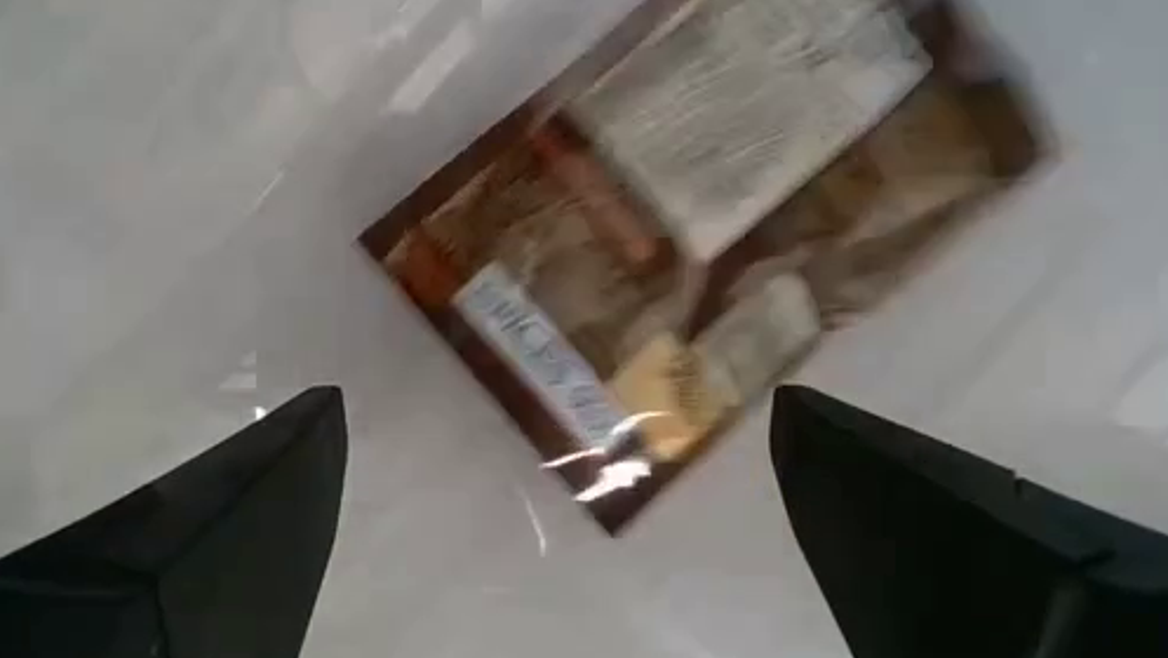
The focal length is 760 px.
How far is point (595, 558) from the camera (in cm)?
16.3
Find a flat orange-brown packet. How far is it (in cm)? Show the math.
Location: (717, 215)
Endpoints: (603, 38), (836, 318)
Apparent size = √((836 - 603)² + (318 - 38)²) = 364 px
True size ≈ 7.3 cm
Distance from the camera = focal length · true size / apparent size = 760 · 7.3 / 364 = 15.2 cm
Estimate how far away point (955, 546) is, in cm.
7.0
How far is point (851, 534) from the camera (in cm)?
8.6
